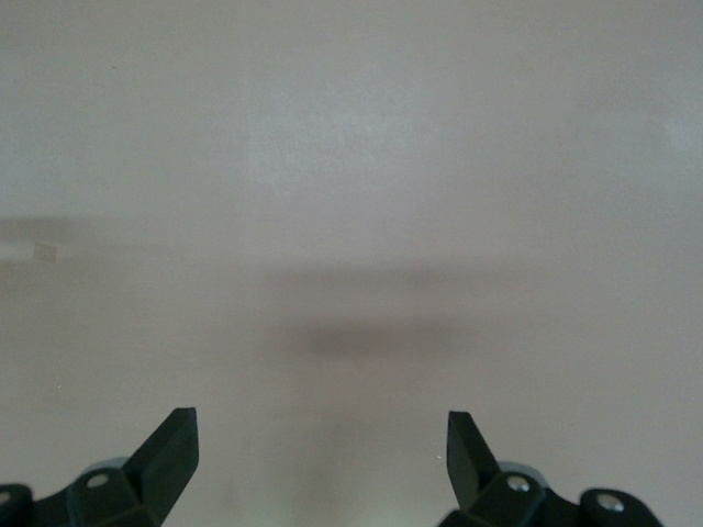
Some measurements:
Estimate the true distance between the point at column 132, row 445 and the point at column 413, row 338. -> approximately 44.0 cm
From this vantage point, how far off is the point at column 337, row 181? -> approximately 56.0 cm
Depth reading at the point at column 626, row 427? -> approximately 61.9 cm
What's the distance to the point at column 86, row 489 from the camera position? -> approximately 10.1 cm
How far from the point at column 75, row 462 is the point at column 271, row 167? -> approximately 52.4 cm
